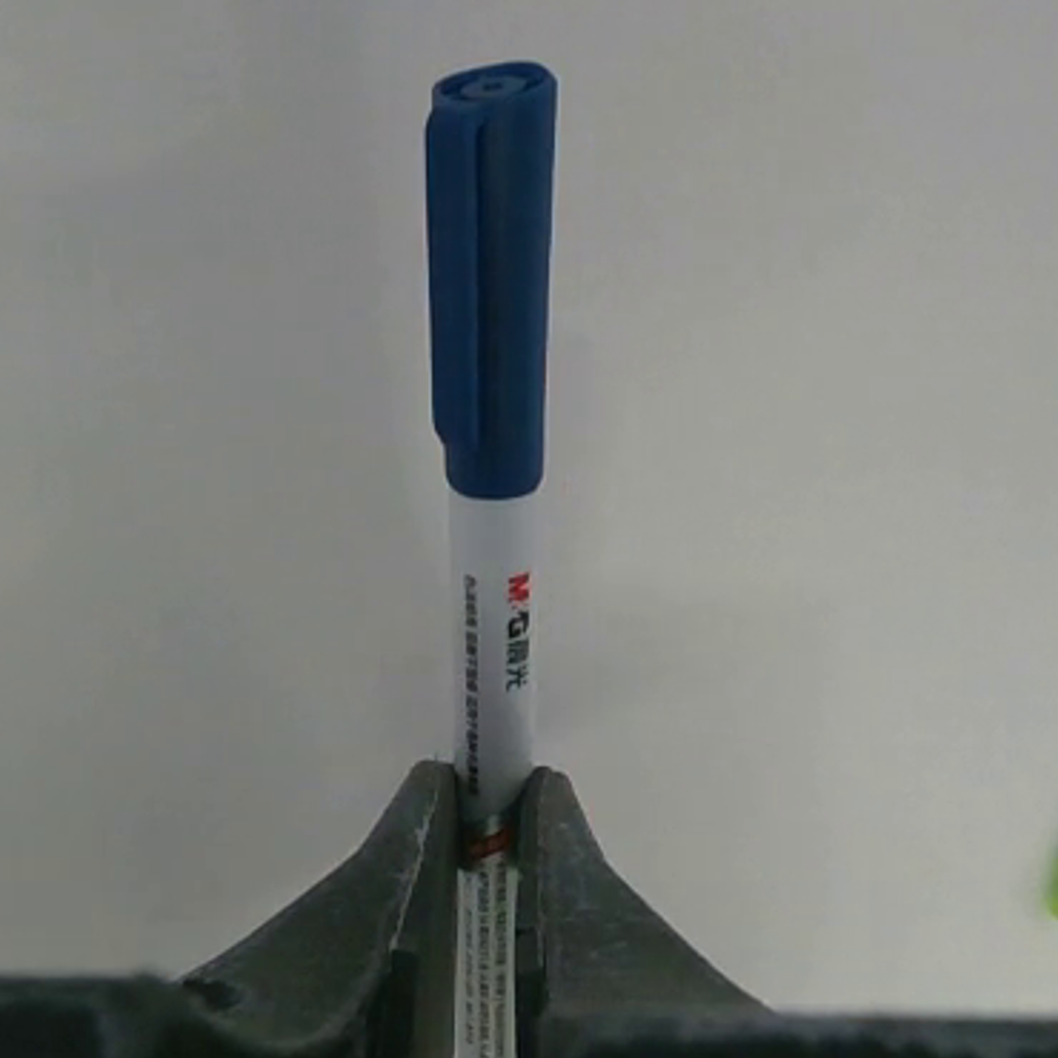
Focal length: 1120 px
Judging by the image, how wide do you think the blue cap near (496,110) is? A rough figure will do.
0.01 m
